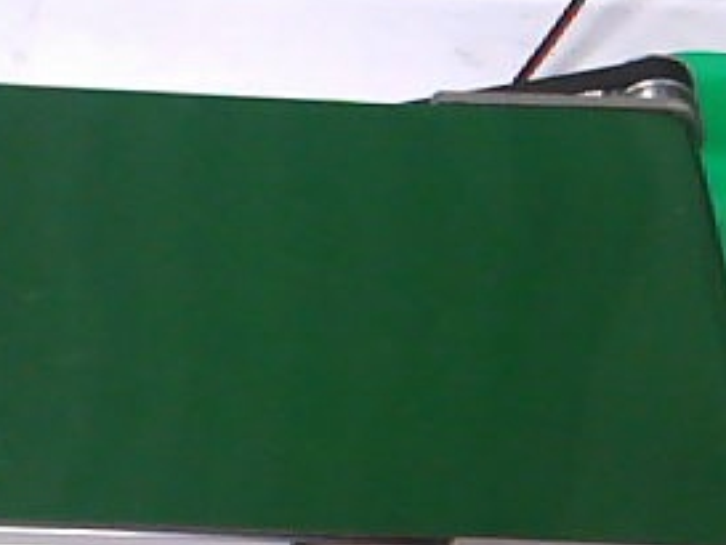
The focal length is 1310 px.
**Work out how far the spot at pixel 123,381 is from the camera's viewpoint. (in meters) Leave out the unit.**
0.311

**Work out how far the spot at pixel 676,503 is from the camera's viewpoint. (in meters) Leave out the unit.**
0.293

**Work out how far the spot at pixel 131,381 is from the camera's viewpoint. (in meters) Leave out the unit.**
0.311

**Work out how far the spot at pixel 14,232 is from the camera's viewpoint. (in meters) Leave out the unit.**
0.343

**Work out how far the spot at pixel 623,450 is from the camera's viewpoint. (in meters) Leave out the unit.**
0.303

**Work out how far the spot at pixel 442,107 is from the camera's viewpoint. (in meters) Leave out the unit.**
0.382

